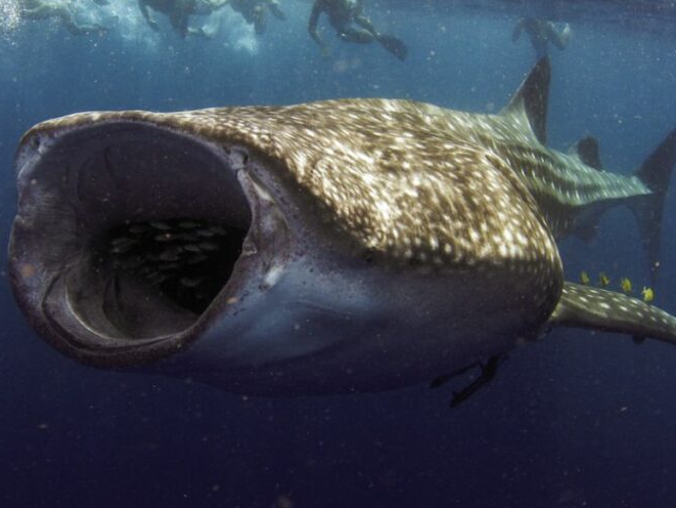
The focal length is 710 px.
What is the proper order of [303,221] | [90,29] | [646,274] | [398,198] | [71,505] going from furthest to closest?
[90,29] > [646,274] > [71,505] > [398,198] > [303,221]

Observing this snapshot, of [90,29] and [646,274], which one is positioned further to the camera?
[90,29]

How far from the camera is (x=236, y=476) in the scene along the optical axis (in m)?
12.6

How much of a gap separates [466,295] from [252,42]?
66.8 m

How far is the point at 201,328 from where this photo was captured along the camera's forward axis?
220 centimetres

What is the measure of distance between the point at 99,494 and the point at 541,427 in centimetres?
878

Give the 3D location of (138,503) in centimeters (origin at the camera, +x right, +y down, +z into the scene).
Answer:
(-345, 430, 1216)

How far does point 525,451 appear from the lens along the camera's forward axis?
1429cm

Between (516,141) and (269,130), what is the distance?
4.27m

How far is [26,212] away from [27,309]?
383mm

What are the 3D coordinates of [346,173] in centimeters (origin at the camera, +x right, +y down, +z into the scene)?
(3, -30, 267)

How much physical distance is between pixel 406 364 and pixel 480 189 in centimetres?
93

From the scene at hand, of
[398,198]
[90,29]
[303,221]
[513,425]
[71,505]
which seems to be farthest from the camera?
[90,29]

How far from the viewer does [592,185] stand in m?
8.37

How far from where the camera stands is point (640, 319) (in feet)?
17.3

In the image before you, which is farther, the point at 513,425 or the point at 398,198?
the point at 513,425

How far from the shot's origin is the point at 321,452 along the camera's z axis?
12.8 metres

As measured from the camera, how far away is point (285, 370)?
121 inches

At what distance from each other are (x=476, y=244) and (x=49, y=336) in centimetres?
174

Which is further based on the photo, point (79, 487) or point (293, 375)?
point (79, 487)

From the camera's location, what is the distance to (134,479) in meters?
12.6

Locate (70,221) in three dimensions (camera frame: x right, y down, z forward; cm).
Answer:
(-111, -13, 286)

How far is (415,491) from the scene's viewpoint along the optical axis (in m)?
12.7
